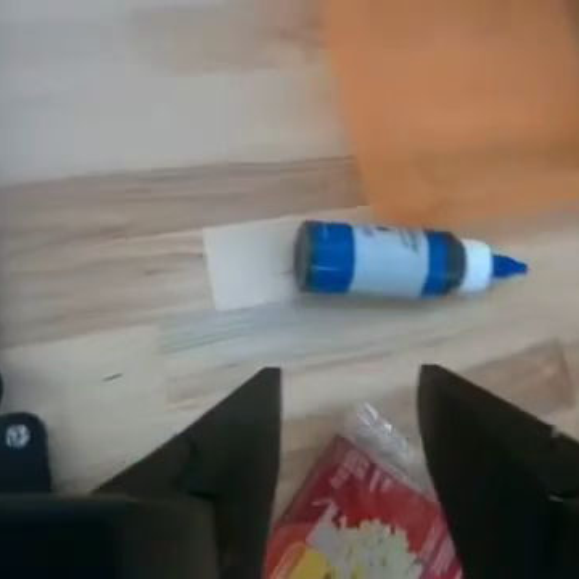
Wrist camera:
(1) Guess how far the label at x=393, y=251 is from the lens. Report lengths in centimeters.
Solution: 24.5 centimeters
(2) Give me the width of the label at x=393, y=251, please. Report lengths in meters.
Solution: 0.037 meters
